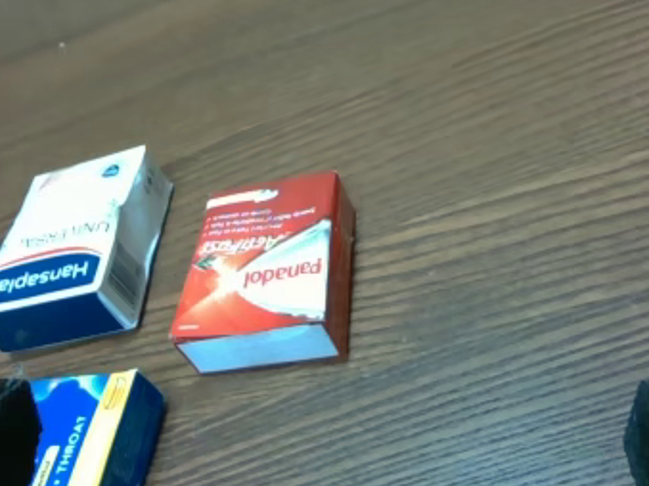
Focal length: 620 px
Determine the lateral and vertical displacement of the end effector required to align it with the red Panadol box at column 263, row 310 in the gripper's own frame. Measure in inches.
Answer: left 1.0 inches, then down 3.2 inches
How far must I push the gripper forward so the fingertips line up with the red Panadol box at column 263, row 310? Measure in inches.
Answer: approx. 5.5 inches
